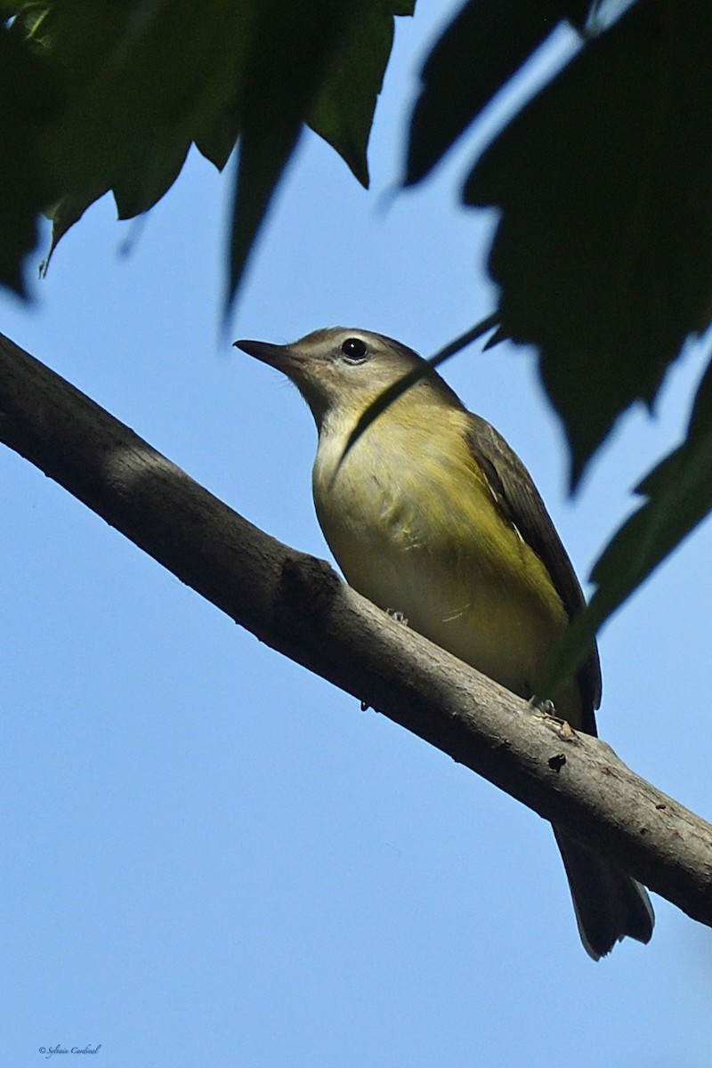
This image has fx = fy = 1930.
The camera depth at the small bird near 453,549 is 29 cm.
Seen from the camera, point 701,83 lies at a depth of 13 cm.
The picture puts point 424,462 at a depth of 30 cm.
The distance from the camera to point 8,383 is 20 cm.
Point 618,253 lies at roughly 13 cm from the camera.
